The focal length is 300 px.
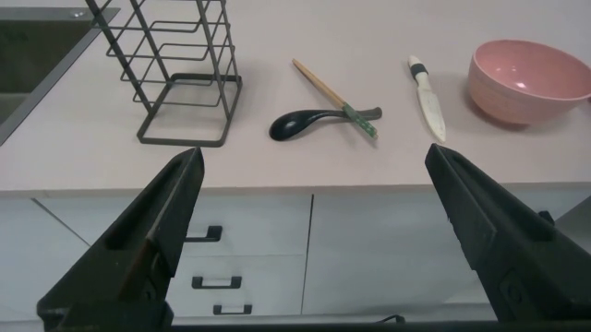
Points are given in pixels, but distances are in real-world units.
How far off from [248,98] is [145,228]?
39.2cm

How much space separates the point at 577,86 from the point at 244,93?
1.500 ft

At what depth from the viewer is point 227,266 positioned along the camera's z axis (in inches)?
23.21

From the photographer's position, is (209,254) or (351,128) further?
(209,254)

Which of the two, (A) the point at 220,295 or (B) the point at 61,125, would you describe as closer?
(B) the point at 61,125

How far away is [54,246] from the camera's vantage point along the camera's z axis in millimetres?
483

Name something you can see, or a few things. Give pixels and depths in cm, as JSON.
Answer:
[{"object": "pink bowl", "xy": [530, 78], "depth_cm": 45.0}, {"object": "black spoon", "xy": [294, 124], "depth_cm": 38.9}, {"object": "white knife", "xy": [425, 83], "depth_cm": 47.8}, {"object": "dark dish rack", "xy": [180, 64], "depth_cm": 51.6}]

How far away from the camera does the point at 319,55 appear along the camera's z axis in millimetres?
545

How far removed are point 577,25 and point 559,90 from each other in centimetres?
45.4

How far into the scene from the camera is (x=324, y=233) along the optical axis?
48.9cm

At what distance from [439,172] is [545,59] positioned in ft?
1.553

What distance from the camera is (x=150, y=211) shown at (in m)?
0.091

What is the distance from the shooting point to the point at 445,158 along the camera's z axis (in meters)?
0.114

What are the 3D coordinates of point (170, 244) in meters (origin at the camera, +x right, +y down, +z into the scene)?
(-0.037, 0.022, 0.091)

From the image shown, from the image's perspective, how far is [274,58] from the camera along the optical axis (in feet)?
1.758

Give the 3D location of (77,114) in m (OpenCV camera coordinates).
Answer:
(-0.309, -0.079, 0.432)

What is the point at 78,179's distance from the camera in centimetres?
35.7

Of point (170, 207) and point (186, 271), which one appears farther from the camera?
point (186, 271)
